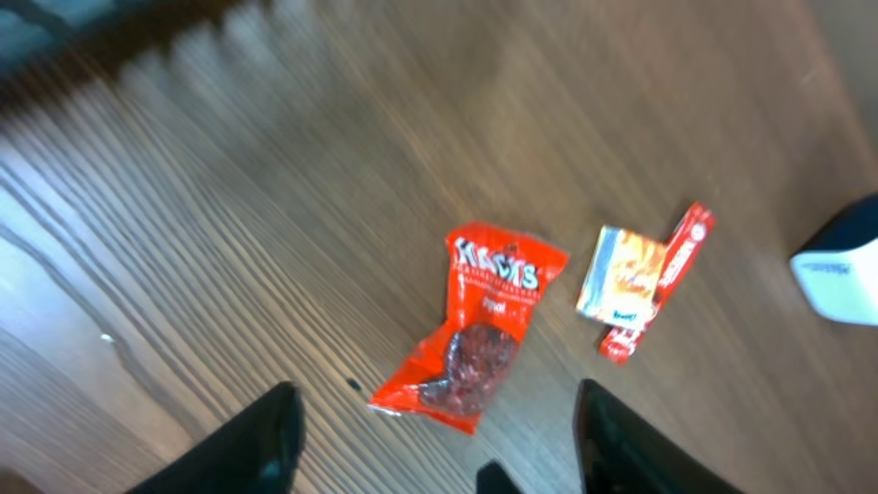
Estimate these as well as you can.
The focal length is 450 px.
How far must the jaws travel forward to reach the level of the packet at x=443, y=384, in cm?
I'd say 15.7 cm.

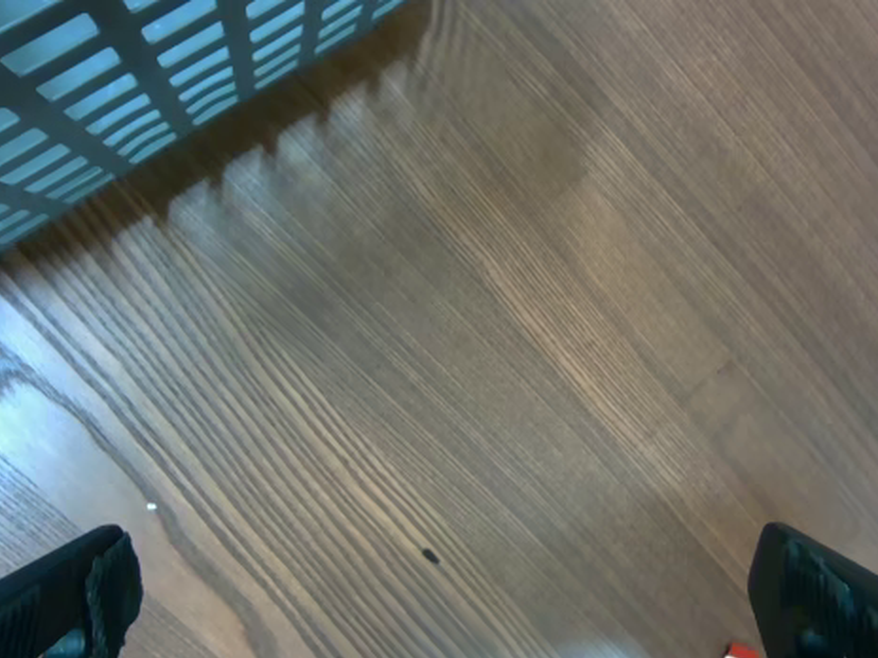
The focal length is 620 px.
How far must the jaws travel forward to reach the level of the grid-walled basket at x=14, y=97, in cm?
I'd say 12.2 cm.

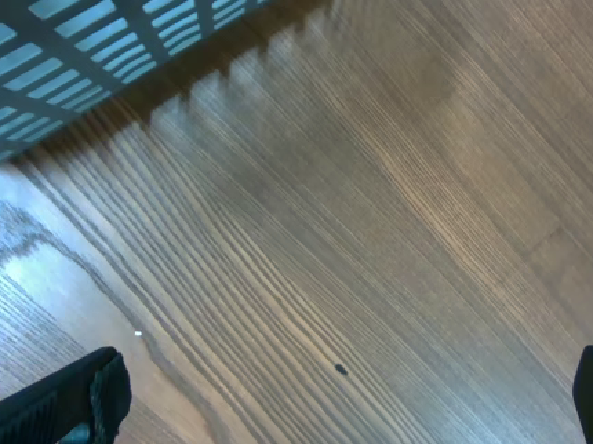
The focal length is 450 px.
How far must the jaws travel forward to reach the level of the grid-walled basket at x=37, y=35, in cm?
I'd say 12.2 cm.

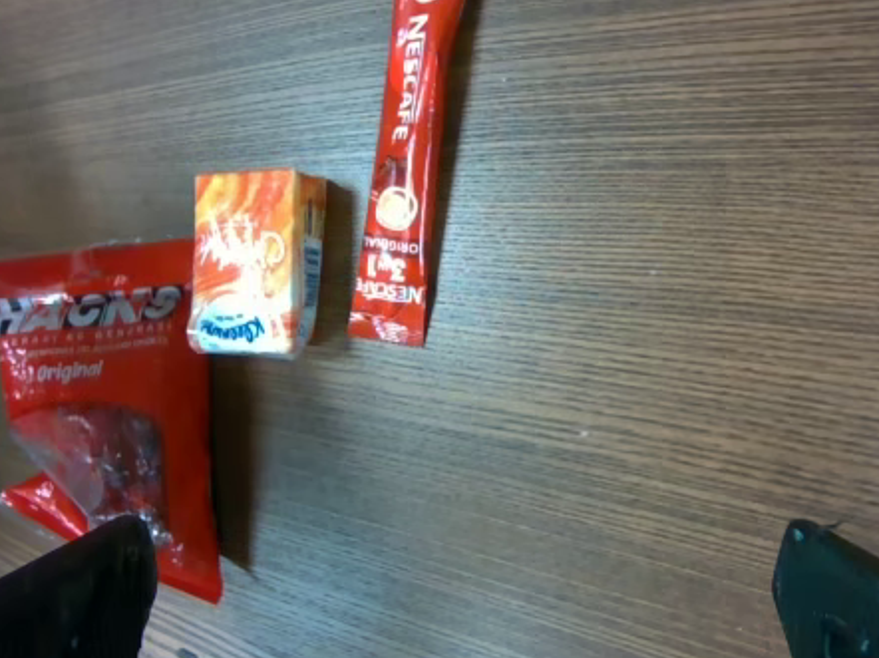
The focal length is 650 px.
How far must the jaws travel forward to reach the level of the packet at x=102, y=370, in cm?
I'd say 16.9 cm.

